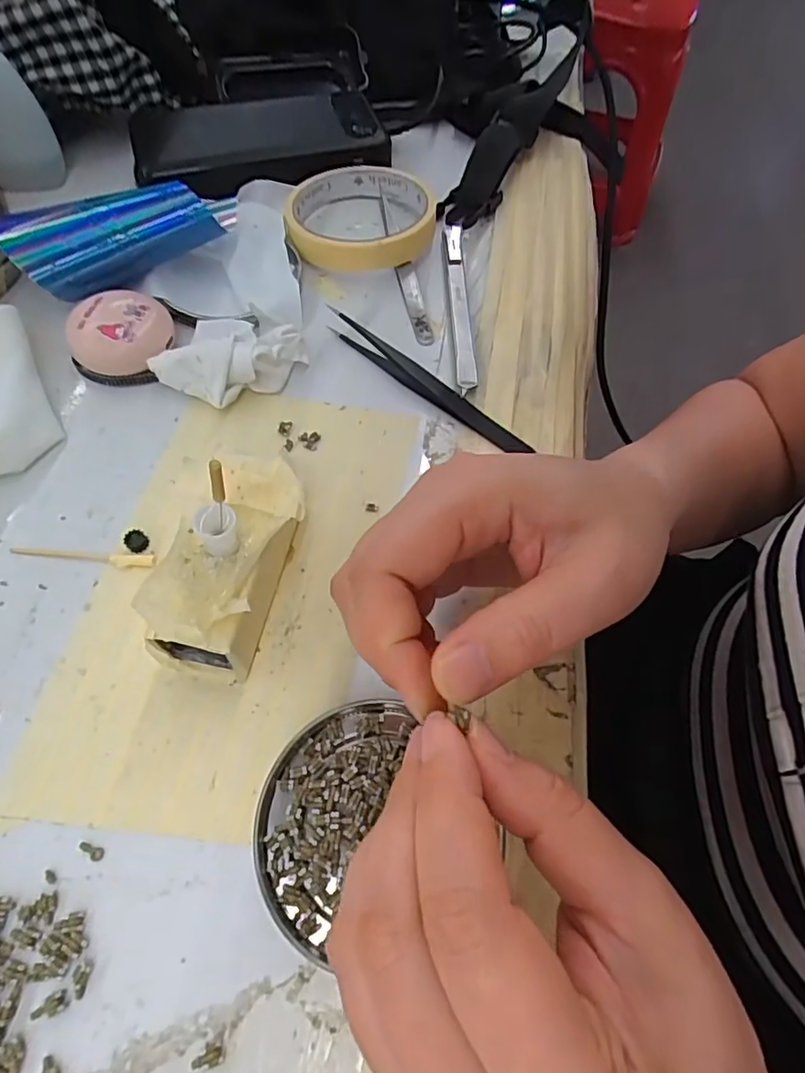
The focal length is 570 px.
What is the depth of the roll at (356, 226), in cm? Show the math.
Edge pixels: (284, 218), (435, 218)
Real size ≈ 9.0 cm
Size in pixels = 435 - 284 = 151 px
Depth = focal length * real size / size in pixels = 570 * 9.0 / 151 = 34.0 cm
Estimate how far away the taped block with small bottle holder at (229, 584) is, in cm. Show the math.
Edge pixels: (280, 459), (203, 679)
Real size ≈ 8.8 cm
Size in pixels = sqrt((280 - 203)^2 + (679 - 459)^2) = 233 px
Depth = focal length * real size / size in pixels = 570 * 8.8 / 233 = 21.5 cm
